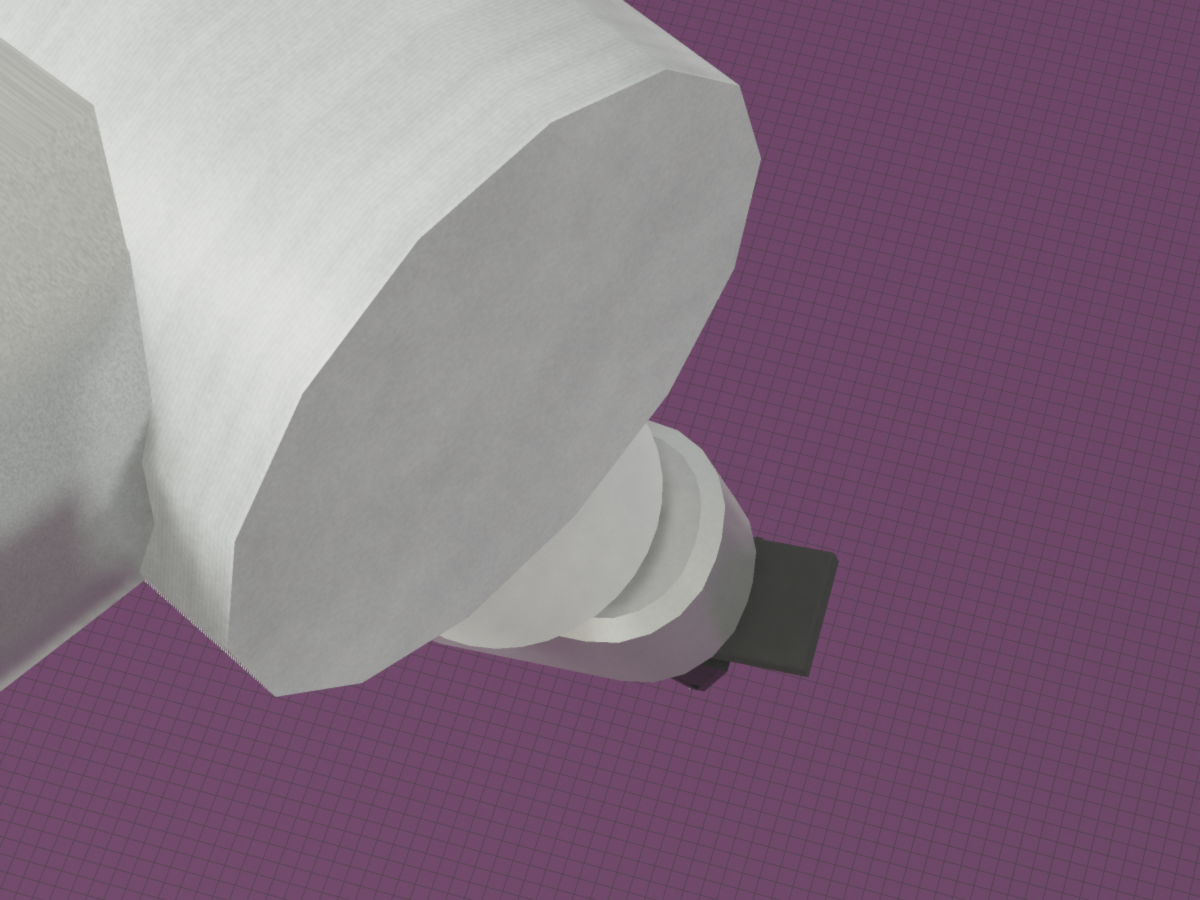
Operator: How far does the spot at pixel (435, 138) lie from the point of view of this shot?
Robot: About 37.2 cm.
Operator: How far does the spot at pixel (829, 648) lie from the point of view of this shot?
Robot: About 171.8 cm.
Operator: How far does the spot at pixel (307, 137) lie from the point of view of this shot?
Robot: About 37.3 cm.
Operator: How far does the spot at pixel (826, 631) lie from the point of view of this shot?
Robot: About 172.3 cm.
Operator: How far does the spot at pixel (440, 414) lie from the point of view of this shot?
Robot: About 40.0 cm.
